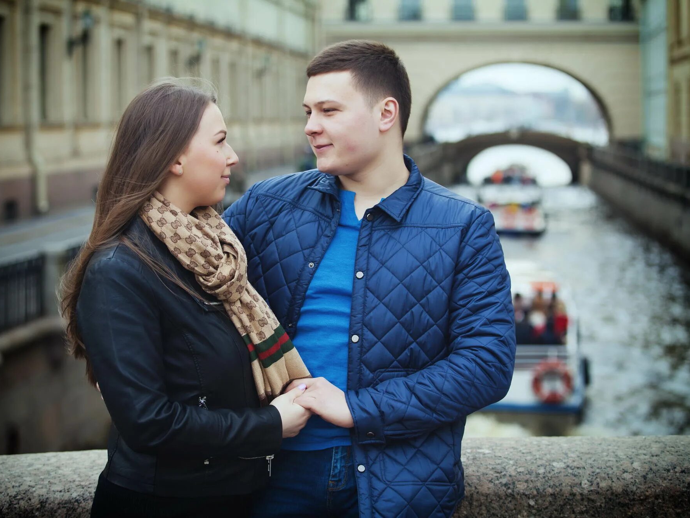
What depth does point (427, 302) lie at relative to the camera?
2.09 metres

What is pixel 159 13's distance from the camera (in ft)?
73.3

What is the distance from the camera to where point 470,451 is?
102 inches

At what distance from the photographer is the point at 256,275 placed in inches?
89.0

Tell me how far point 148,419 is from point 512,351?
810 mm

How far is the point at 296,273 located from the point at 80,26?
16653 mm

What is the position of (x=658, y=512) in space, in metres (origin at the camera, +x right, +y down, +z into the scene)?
(0.79, 0.64, 2.42)

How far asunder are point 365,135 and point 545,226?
2958 centimetres

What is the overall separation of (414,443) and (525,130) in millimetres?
49626

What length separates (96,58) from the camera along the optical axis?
18.8 meters

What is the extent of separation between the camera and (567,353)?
14038 mm

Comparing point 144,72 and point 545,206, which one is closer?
point 144,72

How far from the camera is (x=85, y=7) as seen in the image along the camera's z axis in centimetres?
1822

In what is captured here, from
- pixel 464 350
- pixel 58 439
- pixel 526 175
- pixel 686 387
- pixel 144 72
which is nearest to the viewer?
pixel 464 350

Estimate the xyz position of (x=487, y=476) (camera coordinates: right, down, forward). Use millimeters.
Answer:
(364, 553, 2430)

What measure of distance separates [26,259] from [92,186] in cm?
949

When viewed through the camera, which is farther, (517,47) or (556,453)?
(517,47)

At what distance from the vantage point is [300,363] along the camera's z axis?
2.06 meters

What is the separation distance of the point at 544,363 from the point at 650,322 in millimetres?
5177

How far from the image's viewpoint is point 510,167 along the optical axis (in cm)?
4967

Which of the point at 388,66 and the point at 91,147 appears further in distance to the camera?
the point at 91,147

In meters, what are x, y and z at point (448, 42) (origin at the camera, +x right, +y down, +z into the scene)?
(4.41, -9.24, 40.67)

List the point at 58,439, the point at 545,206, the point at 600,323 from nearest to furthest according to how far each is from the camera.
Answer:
the point at 58,439 → the point at 600,323 → the point at 545,206
